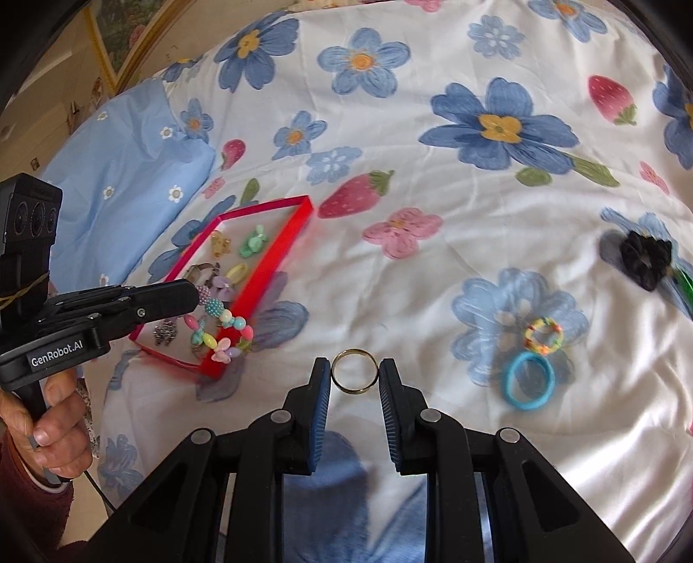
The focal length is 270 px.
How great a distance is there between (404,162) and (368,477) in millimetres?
398

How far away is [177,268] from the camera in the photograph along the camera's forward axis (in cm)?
37.9

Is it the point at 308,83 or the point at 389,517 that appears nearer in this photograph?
the point at 389,517

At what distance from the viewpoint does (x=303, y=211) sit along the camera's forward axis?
36.3cm

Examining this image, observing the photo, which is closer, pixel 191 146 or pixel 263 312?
pixel 263 312

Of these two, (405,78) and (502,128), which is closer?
(502,128)

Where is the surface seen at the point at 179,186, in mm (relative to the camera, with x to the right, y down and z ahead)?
(-485, -310, 590)

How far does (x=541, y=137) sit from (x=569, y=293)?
1.066ft

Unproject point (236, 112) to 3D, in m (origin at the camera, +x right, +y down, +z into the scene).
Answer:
(-0.304, -0.488, 0.532)

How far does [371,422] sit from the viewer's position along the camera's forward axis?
15.1 centimetres

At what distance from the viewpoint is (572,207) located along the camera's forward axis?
210 mm

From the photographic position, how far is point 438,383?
0.16 metres

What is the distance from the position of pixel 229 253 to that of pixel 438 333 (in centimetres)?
34.2

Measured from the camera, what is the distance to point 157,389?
218mm

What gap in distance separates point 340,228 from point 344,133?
287 mm

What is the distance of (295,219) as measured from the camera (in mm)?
346

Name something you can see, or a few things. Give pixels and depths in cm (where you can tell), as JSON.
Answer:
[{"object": "black scrunchie", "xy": [646, 258]}, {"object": "light blue pillow", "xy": [126, 173]}, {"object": "gold ring", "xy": [354, 370]}, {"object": "red jewelry tray", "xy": [284, 243], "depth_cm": 32.5}, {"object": "small multicoloured beaded ring", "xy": [544, 336]}, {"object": "colourful beaded bracelet", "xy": [221, 327]}]

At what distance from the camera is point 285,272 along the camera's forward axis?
304 mm
